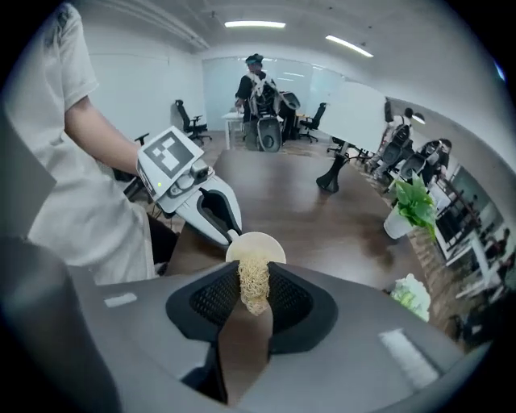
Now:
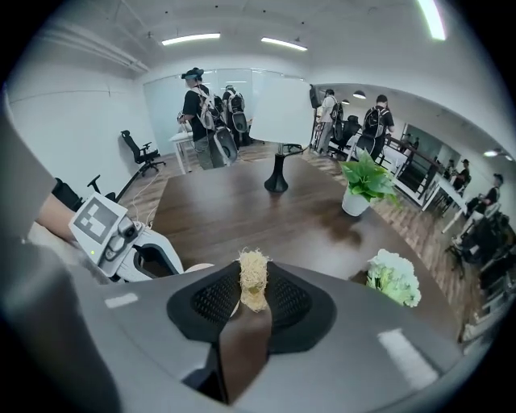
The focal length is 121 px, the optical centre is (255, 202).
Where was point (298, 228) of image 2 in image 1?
[341, 231]
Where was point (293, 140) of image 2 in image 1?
[362, 145]
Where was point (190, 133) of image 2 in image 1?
[242, 115]
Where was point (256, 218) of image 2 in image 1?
[304, 208]
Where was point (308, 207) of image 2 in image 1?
[353, 215]
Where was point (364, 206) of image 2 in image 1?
[404, 231]
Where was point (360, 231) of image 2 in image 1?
[394, 254]
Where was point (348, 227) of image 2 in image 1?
[385, 246]
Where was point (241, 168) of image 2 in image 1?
[294, 158]
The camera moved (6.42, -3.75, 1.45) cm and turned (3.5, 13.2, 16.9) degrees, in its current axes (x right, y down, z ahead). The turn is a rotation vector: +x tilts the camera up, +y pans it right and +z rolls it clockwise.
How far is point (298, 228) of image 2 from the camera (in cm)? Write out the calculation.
Same point in image 1: (341, 231)
Lens distortion: too large to triangulate
Depth by eye ≈ 33.3 cm
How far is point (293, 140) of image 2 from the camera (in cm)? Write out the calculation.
Same point in image 1: (362, 145)
Lens distortion: too large to triangulate
Depth by eye ≈ 29.1 cm
